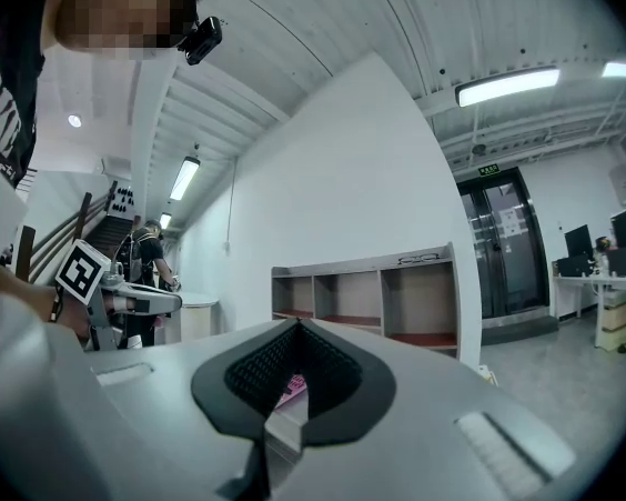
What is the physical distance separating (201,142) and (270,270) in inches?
76.95

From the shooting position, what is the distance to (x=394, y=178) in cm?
68.7

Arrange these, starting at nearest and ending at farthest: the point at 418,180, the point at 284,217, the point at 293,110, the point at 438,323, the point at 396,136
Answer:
1. the point at 438,323
2. the point at 418,180
3. the point at 396,136
4. the point at 284,217
5. the point at 293,110

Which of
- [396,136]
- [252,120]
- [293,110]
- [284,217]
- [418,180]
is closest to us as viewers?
[418,180]

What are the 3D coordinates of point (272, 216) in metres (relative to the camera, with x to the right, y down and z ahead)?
(-0.310, -0.263, 1.238)

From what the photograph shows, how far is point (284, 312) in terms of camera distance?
3.002 feet

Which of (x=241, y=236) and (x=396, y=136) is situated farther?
(x=241, y=236)

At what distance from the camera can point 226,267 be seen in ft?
5.489

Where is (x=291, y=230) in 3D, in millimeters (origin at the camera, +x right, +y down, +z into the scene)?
(-142, -131, 1084)

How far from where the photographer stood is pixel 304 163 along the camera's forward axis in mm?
1076

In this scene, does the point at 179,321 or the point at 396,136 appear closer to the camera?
the point at 396,136

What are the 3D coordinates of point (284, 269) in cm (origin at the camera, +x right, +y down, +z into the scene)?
(-17.7, 12.0, 103.9)

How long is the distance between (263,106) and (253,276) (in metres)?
1.488

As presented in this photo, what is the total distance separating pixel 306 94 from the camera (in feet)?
3.882

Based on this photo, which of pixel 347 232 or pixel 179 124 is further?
pixel 179 124

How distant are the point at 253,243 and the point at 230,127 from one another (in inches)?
57.58

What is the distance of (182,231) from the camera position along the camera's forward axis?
159.92 inches

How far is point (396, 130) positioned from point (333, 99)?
2.143ft

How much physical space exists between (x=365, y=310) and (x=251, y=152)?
1.957 meters

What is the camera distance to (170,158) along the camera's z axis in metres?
1.744

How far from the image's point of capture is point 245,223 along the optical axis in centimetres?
150.8

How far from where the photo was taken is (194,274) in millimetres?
2568

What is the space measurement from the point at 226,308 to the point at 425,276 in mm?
1738
